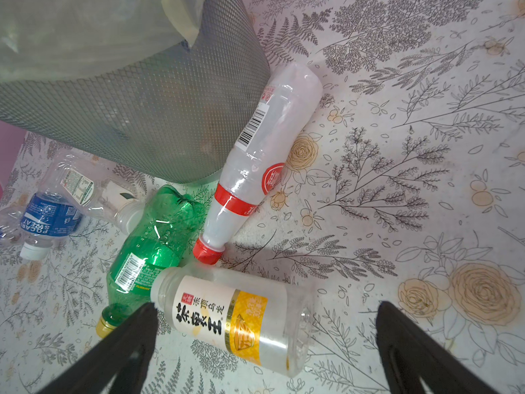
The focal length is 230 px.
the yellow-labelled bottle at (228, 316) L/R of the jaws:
left
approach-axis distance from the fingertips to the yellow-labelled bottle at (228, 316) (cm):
5.1
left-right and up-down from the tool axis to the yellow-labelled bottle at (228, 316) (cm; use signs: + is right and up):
-2.8, -7.2
